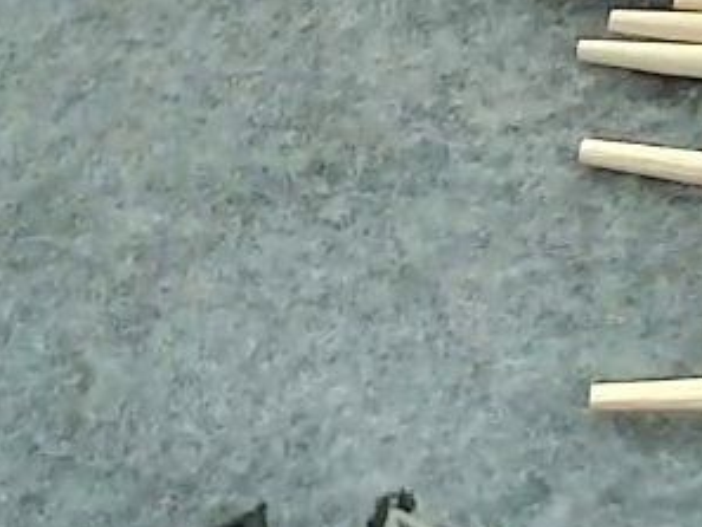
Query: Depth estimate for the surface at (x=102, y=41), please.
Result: 0.238 m
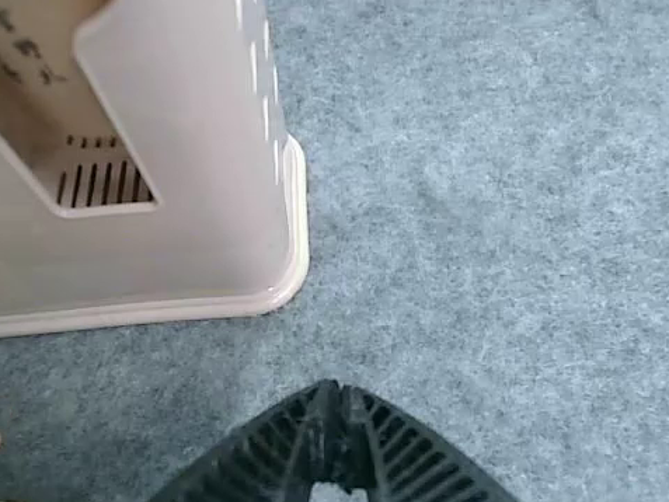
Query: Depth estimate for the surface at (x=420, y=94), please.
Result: 0.233 m
